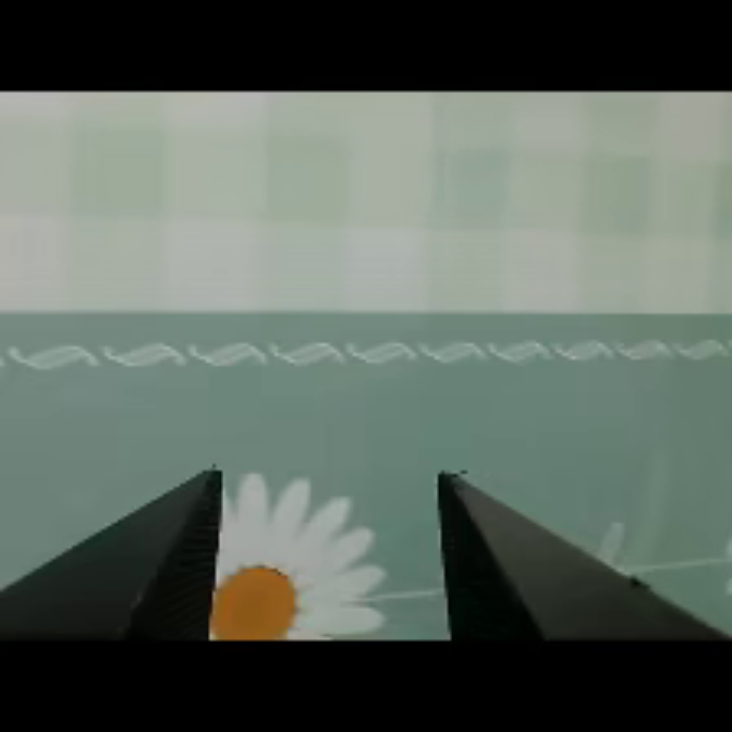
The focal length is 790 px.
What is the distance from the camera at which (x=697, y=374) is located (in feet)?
1.328

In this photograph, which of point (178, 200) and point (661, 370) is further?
point (661, 370)

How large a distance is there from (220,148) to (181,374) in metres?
0.096

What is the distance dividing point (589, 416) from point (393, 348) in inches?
4.27

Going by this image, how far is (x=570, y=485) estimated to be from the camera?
38.5 cm

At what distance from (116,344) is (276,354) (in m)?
0.067

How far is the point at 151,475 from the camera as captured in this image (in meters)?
0.325

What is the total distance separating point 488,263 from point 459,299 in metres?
0.023

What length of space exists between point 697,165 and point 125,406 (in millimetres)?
303

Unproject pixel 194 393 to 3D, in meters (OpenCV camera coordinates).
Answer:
(-0.062, 0.006, 0.330)

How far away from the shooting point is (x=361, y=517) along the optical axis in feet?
1.159

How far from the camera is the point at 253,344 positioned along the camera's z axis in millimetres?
337

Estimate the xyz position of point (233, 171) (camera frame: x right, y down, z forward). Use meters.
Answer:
(-0.046, -0.088, 0.332)

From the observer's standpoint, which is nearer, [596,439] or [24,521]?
[24,521]

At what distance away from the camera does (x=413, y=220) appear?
356 millimetres

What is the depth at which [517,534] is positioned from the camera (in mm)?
94

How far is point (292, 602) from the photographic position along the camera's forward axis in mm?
343

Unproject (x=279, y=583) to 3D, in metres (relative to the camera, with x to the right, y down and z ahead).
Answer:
(-0.027, 0.089, 0.341)

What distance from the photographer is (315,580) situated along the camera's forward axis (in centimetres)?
34.6
